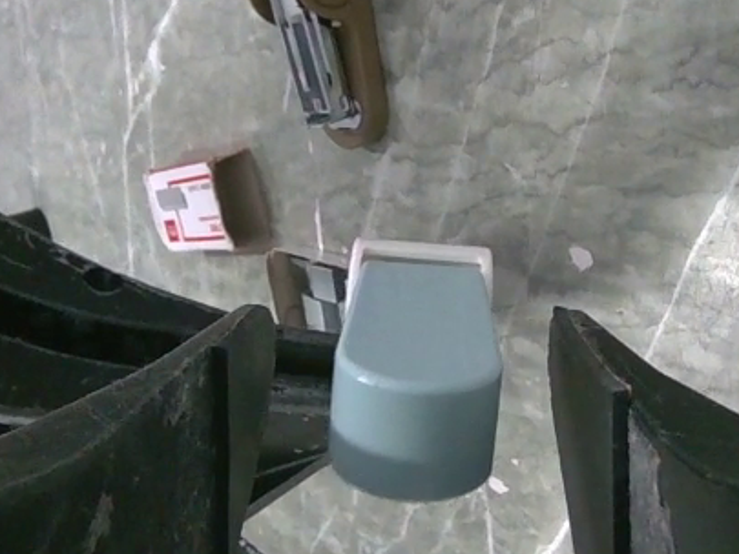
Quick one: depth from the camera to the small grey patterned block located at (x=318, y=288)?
288 millimeters
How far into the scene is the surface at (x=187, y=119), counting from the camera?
351 millimeters
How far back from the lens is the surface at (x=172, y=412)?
102 millimeters
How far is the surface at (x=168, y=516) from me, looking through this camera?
99 millimeters
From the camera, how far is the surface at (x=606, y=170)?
190 millimeters
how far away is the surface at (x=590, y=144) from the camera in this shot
191 millimeters
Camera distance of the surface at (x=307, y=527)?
388 millimeters
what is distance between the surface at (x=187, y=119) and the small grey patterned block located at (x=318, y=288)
114 millimeters
